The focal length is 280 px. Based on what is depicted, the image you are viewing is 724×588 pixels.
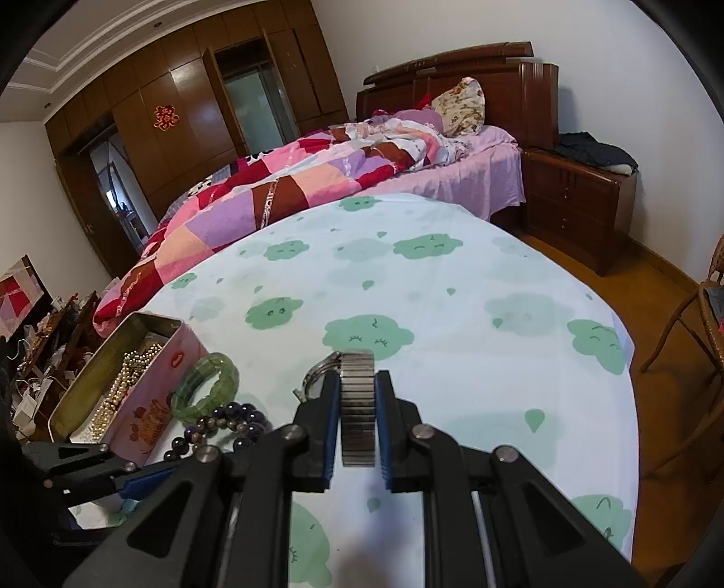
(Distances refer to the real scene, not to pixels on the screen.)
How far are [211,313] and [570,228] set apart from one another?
1.376 meters

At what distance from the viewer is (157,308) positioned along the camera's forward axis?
0.352 m

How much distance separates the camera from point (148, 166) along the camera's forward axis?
7.178ft

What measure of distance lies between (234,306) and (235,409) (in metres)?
0.159

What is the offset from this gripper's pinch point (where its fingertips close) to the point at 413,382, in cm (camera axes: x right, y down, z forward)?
(3.7, 1.0, 3.8)

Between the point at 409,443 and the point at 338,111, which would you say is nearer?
the point at 409,443

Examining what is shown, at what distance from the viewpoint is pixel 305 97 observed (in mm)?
2524

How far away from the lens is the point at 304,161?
3.362 feet

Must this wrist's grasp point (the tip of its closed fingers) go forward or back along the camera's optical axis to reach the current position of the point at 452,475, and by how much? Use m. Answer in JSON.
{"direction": "back", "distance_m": 0.071}

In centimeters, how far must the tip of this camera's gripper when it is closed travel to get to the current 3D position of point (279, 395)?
8.7

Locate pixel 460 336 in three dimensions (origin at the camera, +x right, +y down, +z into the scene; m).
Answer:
(0.074, 0.019, 0.181)

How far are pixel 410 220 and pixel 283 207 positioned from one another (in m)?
0.652

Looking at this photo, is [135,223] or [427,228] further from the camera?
[135,223]

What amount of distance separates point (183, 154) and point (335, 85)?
2.012 metres

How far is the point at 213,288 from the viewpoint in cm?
34.7

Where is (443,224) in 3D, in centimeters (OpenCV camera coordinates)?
(10.1, -9.5, 29.1)

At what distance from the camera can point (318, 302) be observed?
257mm

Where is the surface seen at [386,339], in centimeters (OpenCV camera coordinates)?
(2.4, 2.3, 20.1)

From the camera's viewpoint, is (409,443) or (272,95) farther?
(272,95)

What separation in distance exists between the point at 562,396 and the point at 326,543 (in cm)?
15.1

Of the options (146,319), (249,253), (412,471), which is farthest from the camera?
(249,253)

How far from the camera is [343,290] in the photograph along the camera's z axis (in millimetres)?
259

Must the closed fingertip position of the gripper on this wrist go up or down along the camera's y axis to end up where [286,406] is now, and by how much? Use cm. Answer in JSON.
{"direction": "down", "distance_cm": 3.2}

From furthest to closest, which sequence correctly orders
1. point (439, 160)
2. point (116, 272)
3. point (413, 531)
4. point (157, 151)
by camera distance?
point (116, 272) > point (157, 151) > point (439, 160) > point (413, 531)

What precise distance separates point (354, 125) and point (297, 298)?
162.9 centimetres

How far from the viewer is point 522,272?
202 mm

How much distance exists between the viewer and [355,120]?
236.5cm
